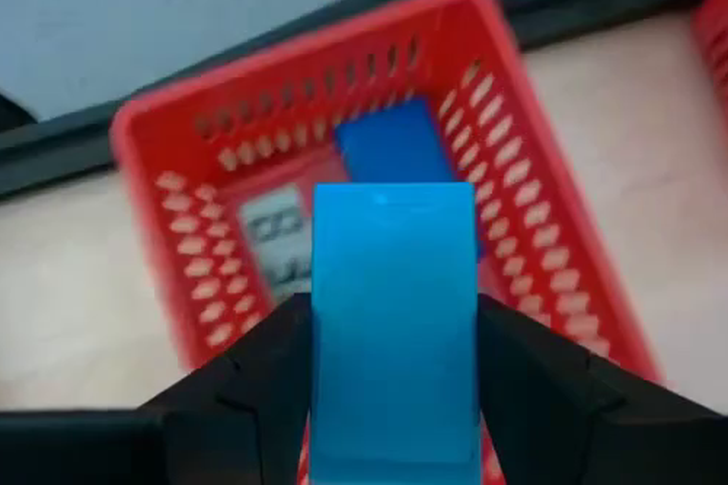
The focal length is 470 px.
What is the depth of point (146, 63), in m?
1.063
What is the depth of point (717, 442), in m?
0.042
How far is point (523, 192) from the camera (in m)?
0.142
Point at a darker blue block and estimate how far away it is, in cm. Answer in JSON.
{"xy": [399, 142], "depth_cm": 16.9}
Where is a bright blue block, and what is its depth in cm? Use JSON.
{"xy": [395, 310], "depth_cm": 9.4}
